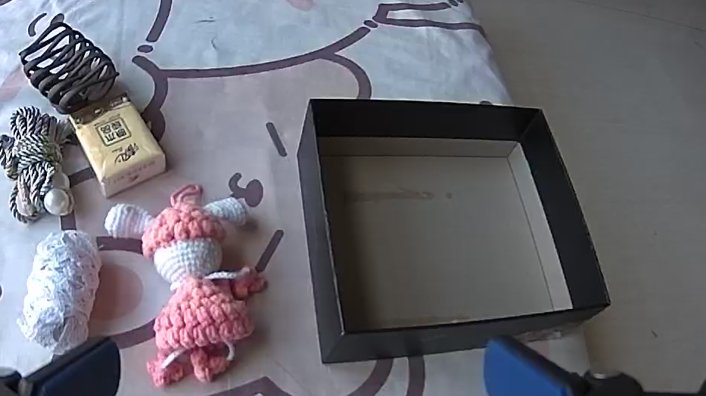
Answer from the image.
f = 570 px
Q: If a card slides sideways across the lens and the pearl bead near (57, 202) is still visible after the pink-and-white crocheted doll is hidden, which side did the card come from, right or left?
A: right
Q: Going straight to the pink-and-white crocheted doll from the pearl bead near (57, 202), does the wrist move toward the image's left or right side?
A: right
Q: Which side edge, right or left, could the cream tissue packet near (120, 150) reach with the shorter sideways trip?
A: left
